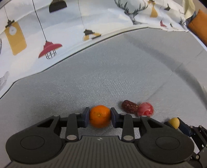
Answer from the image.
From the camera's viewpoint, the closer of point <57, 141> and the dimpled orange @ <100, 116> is point <57, 141>.
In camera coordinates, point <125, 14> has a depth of 31.0 cm.
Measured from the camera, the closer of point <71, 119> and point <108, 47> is point <71, 119>.
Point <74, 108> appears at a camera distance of 16.8 cm.
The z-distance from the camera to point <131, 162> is 3.8 cm.
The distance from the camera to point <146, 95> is 18.2 cm.
